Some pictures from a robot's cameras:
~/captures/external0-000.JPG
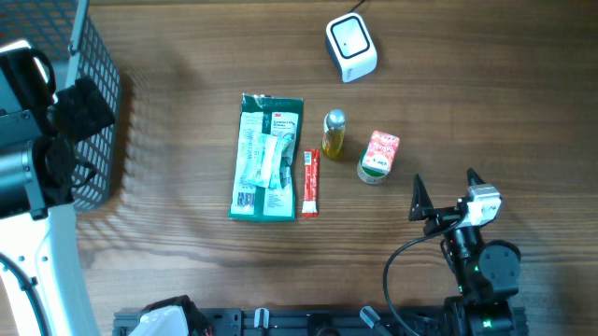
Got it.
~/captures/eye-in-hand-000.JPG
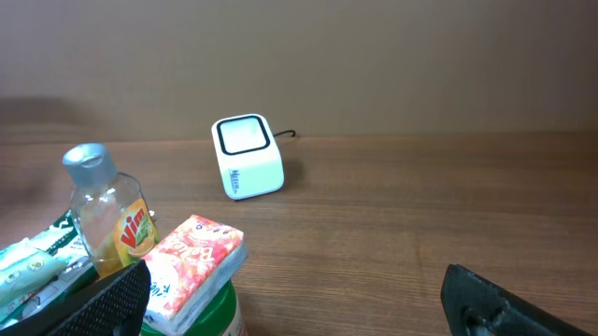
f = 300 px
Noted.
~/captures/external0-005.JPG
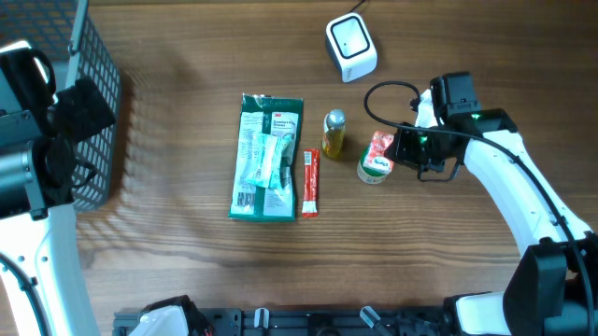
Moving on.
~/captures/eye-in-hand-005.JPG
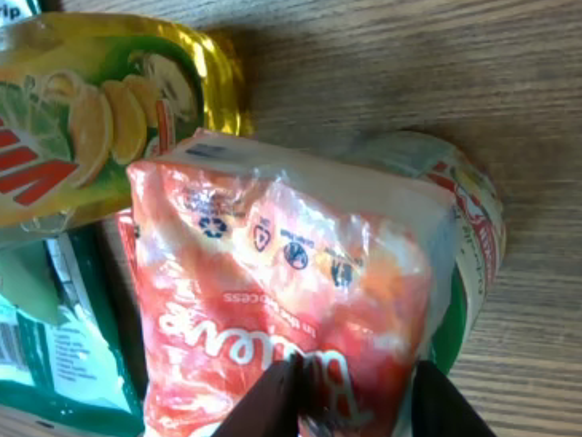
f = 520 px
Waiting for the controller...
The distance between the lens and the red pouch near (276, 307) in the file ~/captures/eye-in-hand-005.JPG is 0.087 m.
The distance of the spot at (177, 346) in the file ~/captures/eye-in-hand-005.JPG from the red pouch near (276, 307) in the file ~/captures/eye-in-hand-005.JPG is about 0.022 m.
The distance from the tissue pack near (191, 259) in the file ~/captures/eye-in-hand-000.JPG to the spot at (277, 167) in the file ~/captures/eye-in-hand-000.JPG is 0.260 m.
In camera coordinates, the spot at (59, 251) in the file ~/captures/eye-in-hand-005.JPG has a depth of 0.277 m.
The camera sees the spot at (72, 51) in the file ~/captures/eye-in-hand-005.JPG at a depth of 0.156 m.
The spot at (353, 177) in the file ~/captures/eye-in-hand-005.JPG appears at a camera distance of 0.086 m.
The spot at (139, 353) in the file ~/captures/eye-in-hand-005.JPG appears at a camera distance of 0.299 m.
